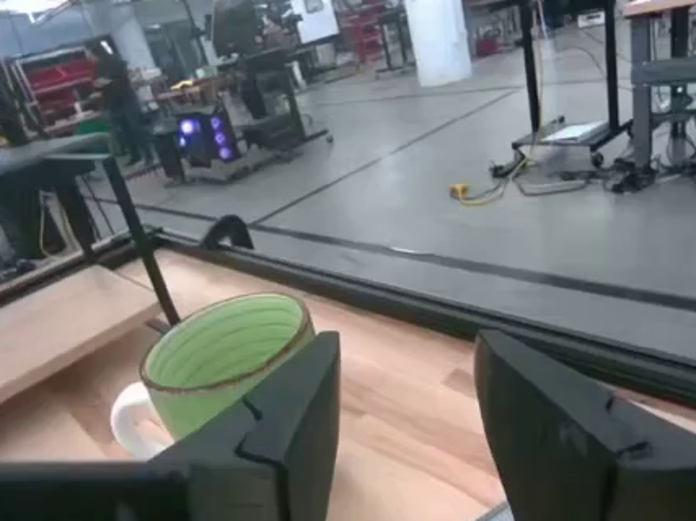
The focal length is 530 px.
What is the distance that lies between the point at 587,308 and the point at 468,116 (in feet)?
10.232

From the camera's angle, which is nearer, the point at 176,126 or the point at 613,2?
the point at 613,2

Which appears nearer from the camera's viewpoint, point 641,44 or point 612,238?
point 612,238

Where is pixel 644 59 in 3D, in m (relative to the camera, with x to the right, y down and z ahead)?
(1.525, -1.034, 2.668)

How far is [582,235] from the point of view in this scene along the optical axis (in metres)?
2.360

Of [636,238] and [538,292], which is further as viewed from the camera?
[636,238]

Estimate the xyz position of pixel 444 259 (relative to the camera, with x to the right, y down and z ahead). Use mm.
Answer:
(449, -4, 2467)

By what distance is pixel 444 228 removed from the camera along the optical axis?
2.793 meters

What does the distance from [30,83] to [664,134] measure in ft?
15.803

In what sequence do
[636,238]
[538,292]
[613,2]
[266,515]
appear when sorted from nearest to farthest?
[266,515] < [538,292] < [636,238] < [613,2]

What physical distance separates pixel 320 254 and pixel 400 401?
8.268 feet

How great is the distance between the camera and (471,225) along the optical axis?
8.983 ft

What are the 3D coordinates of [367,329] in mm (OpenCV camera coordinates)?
(17, 58, 444)

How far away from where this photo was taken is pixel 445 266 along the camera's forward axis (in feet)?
7.927

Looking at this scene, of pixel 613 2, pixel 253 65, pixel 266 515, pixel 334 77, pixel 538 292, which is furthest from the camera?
pixel 334 77

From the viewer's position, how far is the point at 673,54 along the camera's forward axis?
2741mm

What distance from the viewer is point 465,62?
4.904 meters

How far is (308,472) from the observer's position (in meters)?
0.072

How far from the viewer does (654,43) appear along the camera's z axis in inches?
105.33

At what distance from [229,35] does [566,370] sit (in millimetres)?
5164

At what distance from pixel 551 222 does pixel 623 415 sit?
267.7 centimetres

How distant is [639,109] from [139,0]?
4.051m

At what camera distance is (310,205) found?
3644mm
